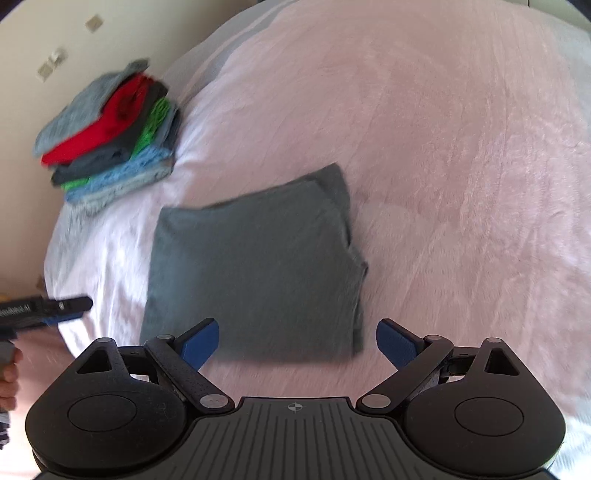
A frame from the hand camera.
Input: Distance of the spot at <487, 190> from the lens (inches)?
Output: 9.6 inches
Input: Looking at this photo, what's the depth of the spot at <185, 113> (inches)?
Output: 22.0 inches
Input: Less than 18 inches from the camera: is that where the spot at <226, 343> is?
Output: yep
Input: I'd like the distance from the camera to the spot at <468, 290>. Measure in inches.
Output: 8.6 inches
Input: Guess how far the spot at <477, 64> is from the lens. Measure in inches.
Output: 11.7 inches
